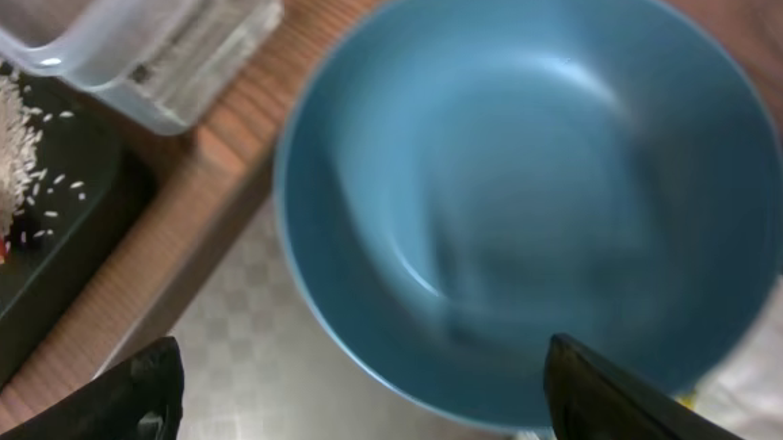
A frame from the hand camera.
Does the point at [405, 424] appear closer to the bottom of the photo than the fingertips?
Yes.

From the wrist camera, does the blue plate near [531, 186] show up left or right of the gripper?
Should be right.

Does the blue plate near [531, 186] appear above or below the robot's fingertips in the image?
In the image, the blue plate near [531, 186] is above the robot's fingertips.

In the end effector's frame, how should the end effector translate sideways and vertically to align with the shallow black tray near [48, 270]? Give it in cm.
You'd move 15.3 centimeters to the left and 4.0 centimeters down.

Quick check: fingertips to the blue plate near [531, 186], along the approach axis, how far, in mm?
Still 141 millimeters.

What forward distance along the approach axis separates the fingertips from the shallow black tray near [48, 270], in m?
0.105 meters along the approach axis.

